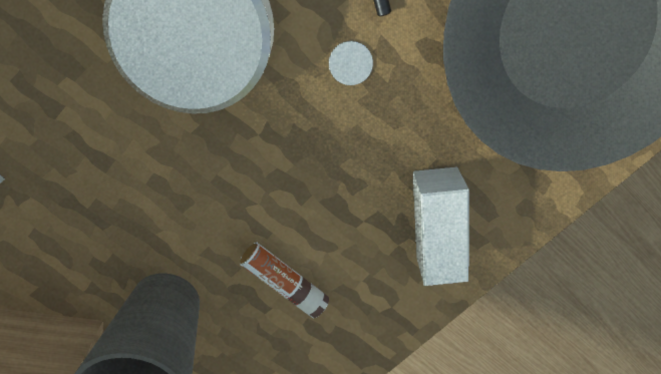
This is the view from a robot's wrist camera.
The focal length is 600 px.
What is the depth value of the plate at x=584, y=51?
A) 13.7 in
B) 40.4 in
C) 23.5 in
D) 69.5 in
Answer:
A)
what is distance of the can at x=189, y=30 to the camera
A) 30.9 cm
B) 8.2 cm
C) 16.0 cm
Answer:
A)
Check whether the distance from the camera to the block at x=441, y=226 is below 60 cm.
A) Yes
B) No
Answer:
A)
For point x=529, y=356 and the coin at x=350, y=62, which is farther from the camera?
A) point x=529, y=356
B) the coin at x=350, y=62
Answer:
A)
